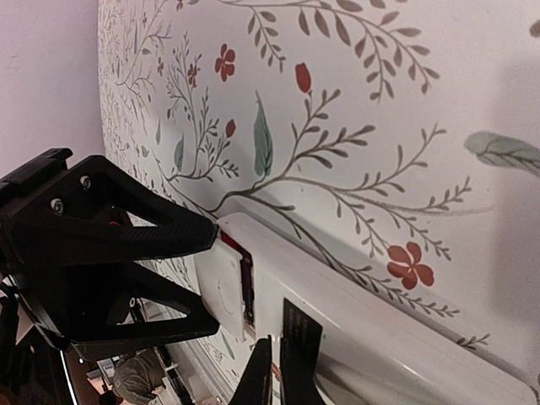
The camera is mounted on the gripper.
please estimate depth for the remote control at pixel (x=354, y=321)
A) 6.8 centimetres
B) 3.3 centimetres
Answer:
A)
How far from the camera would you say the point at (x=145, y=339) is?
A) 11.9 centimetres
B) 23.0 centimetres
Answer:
A)
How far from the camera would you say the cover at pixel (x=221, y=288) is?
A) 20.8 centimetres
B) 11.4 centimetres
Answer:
B)
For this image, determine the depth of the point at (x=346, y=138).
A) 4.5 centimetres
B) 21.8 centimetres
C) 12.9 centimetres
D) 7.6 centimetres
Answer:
D)
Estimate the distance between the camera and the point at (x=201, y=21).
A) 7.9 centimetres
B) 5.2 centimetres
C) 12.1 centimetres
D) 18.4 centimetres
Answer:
C)
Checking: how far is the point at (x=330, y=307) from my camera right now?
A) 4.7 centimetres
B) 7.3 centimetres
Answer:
B)
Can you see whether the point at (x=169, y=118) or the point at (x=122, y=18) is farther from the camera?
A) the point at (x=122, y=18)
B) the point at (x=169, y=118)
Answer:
A)
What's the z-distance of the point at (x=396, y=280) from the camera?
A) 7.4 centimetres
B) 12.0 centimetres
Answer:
A)
